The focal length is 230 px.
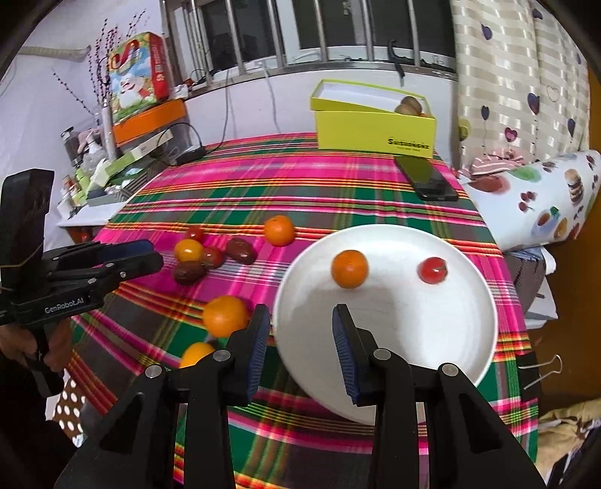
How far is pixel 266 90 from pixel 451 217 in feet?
2.18

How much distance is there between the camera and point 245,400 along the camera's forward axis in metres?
0.06

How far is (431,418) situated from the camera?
2.13 inches

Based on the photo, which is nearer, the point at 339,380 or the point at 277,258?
the point at 339,380

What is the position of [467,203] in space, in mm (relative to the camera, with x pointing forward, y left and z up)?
(291, -269, 78)

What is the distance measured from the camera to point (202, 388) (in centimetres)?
5.9

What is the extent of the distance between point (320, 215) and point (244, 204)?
0.13 meters

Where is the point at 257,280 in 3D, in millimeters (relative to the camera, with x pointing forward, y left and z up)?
(240, 44, -29)

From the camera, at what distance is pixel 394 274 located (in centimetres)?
21.3

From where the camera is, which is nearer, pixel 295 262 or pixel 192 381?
pixel 192 381

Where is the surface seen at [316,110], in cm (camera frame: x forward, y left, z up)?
(44.0, -3.9, 31.2)

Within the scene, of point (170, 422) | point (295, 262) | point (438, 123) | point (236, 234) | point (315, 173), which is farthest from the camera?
point (438, 123)

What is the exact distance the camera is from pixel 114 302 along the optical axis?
0.24 m

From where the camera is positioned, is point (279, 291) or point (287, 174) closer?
point (279, 291)

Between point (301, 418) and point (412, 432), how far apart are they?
0.405ft

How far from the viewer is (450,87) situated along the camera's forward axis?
17.37 inches

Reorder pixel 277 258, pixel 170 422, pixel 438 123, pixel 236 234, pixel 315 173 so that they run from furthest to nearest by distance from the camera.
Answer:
pixel 438 123, pixel 315 173, pixel 236 234, pixel 277 258, pixel 170 422

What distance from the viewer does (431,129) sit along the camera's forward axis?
380 mm

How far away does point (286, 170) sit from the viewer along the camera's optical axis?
0.43m

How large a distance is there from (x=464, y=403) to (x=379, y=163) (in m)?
0.44

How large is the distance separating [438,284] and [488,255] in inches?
4.01

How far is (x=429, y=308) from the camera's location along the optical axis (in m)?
0.18

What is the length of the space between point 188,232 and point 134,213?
0.27 metres
